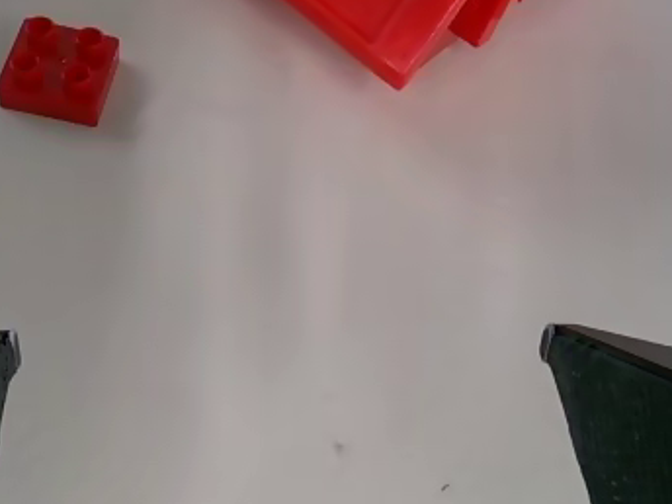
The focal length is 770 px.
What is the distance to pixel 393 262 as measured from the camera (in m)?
0.245

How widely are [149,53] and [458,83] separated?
0.113 m

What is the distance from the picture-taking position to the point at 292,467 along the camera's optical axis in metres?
0.204

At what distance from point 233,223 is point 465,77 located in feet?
0.371

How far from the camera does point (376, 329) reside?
0.231 meters

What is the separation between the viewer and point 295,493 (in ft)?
0.658

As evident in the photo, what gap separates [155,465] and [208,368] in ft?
0.102

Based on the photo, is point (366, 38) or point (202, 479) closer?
point (202, 479)

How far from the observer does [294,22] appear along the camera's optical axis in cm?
28.8

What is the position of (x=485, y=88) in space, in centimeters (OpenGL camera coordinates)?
(5.4, 6.0, -29.5)

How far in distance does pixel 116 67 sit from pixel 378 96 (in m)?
0.092

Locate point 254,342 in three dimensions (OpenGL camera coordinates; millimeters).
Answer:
(-23, -26, -220)

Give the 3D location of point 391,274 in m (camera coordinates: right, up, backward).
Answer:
(0.017, -0.007, -0.243)

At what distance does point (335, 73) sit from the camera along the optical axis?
0.280 meters

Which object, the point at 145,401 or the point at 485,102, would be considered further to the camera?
the point at 485,102

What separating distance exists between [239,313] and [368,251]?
0.155ft

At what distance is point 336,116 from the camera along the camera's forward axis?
0.887 ft

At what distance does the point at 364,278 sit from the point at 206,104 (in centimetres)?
8.0

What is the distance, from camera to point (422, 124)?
0.914 ft

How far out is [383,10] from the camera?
0.249 meters
